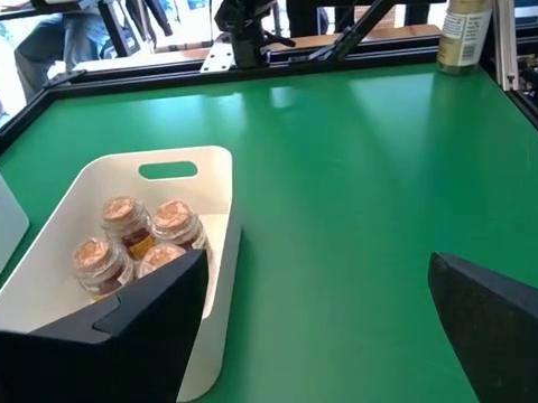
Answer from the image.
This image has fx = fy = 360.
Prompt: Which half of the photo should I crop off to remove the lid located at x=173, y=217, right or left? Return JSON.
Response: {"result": "left"}

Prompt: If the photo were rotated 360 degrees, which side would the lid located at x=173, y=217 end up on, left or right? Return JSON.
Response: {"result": "left"}

